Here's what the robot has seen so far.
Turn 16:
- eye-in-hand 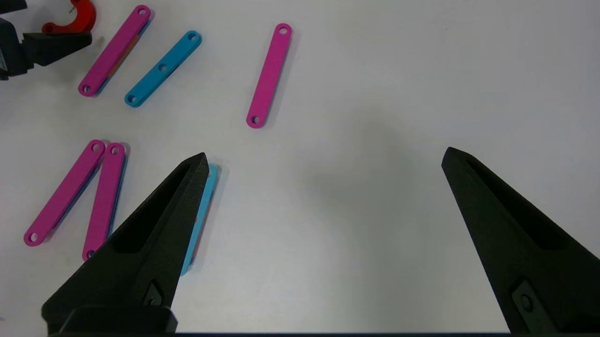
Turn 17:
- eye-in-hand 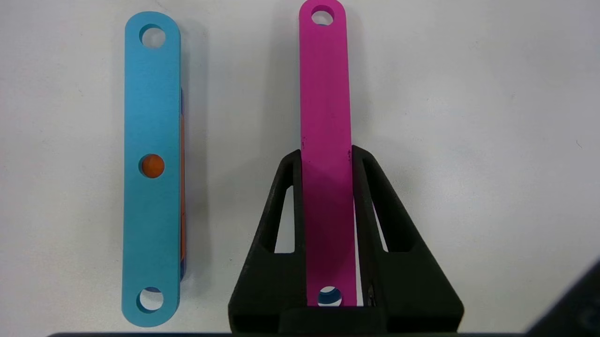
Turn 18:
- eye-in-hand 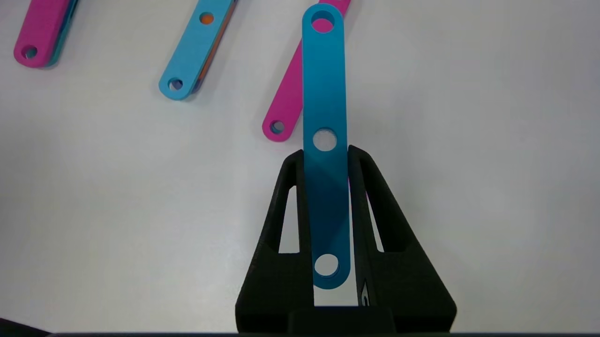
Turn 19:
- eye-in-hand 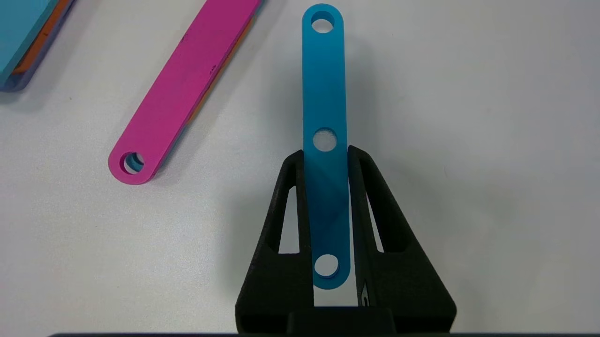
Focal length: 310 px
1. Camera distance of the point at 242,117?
about 5.7 inches
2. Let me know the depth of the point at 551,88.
about 6.6 inches
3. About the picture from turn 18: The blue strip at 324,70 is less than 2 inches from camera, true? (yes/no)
no
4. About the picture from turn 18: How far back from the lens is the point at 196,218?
about 7.6 inches
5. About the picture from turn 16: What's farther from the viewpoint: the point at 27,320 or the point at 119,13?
the point at 119,13
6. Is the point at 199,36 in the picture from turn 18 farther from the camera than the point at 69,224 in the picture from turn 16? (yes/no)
no
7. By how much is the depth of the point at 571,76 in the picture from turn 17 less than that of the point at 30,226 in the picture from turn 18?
1.2 inches
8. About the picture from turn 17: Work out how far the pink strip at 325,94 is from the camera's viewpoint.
about 5.0 inches
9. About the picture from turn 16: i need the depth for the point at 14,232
about 13.1 inches
